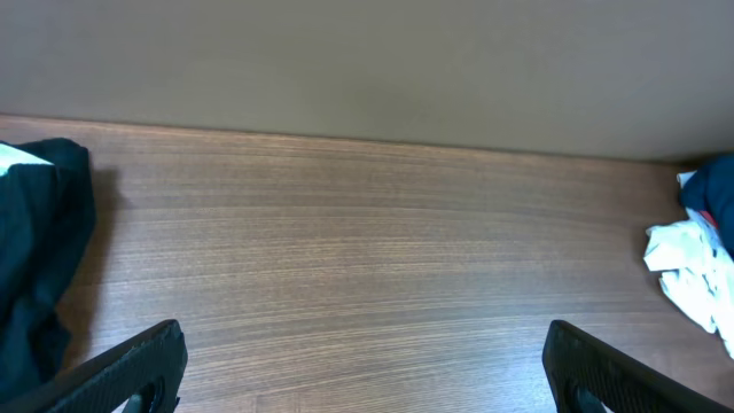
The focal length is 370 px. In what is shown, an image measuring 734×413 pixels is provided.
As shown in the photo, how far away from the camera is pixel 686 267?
1.658ft

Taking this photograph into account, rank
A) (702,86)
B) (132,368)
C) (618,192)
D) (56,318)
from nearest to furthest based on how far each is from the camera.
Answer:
(132,368) → (56,318) → (702,86) → (618,192)

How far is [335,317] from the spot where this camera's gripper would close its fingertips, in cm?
28.9

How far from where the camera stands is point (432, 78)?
0.392 metres

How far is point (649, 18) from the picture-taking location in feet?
1.131

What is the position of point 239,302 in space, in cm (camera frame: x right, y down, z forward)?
(-12.3, 9.1, 35.5)

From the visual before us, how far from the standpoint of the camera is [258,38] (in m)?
0.325

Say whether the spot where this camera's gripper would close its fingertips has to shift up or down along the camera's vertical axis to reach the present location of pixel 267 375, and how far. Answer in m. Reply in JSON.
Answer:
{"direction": "down", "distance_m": 0.117}

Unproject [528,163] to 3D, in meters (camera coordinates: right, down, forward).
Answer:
(0.236, -0.065, 0.547)

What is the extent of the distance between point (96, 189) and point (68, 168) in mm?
48

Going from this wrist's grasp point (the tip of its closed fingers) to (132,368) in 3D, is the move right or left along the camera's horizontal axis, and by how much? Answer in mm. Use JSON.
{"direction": "left", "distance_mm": 46}

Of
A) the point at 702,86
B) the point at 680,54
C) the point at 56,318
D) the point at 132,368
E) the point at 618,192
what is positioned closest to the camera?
the point at 132,368

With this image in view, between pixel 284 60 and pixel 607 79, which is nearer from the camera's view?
pixel 284 60

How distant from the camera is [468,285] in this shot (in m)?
0.428

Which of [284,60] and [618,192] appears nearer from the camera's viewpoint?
[284,60]

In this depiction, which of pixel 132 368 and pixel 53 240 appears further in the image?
pixel 53 240

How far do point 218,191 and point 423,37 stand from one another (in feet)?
0.857

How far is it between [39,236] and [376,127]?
34.2cm

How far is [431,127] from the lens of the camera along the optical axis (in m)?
0.476

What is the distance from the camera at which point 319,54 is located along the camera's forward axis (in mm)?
348

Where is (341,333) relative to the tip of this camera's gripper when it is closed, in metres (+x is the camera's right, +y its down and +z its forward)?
(-0.025, 0.090, 0.271)

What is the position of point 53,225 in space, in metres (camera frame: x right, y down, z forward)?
(-0.257, 0.015, 0.301)

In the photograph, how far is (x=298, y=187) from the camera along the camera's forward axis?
429 mm

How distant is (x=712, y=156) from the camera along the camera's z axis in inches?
24.92

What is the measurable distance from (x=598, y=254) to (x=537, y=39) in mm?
307

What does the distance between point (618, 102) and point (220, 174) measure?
49.0 centimetres

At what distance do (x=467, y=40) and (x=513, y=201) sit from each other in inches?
9.41
